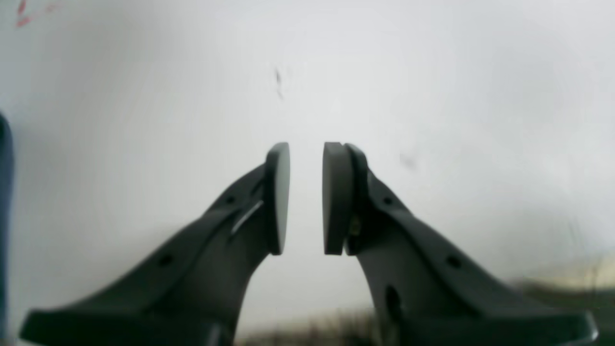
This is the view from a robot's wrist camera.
Report the depth difference of the point at (112, 26) with respect to the point at (108, 261). In centimetres, please. Return JSON. -> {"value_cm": 5.7}
Which is more close to camera, the point at (428, 287) or the point at (36, 241)? Return JSON. -> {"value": "point at (428, 287)"}
depth of the point at (582, 249)
In centimetres, please. Return JSON. -> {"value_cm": 16.4}
Find the distance between the point at (448, 148) and the camera. In centimetres, please. Return JSON. -> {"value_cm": 18.5}
